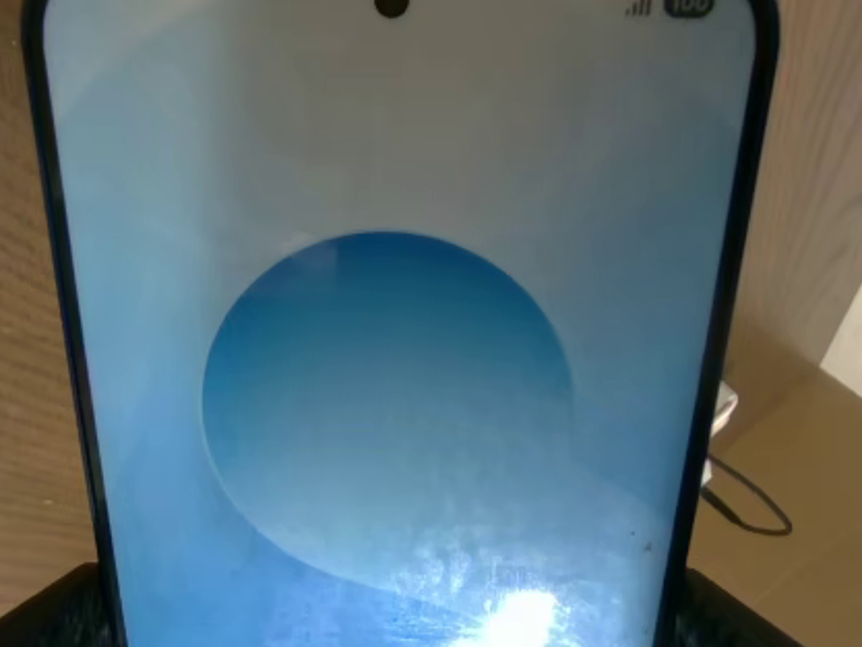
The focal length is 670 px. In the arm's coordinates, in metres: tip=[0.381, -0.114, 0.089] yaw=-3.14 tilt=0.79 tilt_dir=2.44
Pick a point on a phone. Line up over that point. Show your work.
Phone: at (402, 193)
Where the gripper would land: (388, 604)
Gap right in the picture ≈ 0.017 m
Gap up in the picture ≈ 0.051 m
Picture right, in the arm's axes = (cos(yaw), sin(yaw)) = (cos(-3.14), sin(-3.14)) = (-1.000, -0.002)
Picture up, in the arm's axes = (-sin(yaw), cos(yaw)) = (0.002, -1.000)
Move = gap right × picture right + gap up × picture up = 0.017 × (-1.000, -0.002) + 0.051 × (0.002, -1.000) = (-0.017, -0.051) m
Goal = tip + move = (0.381, -0.114) + (-0.017, -0.051) = (0.364, -0.165) m
Length of the move = √((-0.017)² + (-0.051)²) = 0.054 m
Lined up to begin with (within 0.02 m)? 0.054 ≥ 0.02, so no
